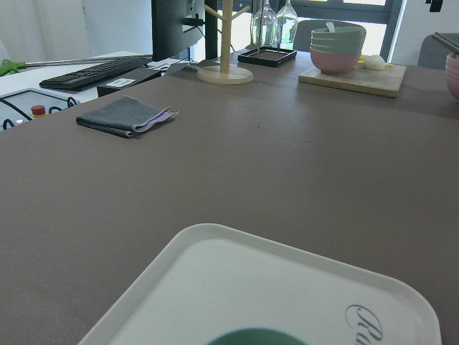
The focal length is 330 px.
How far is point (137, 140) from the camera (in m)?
0.514
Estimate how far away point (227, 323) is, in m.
0.245
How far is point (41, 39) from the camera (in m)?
2.129
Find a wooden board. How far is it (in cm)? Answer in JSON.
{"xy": [381, 83], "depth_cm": 82.5}
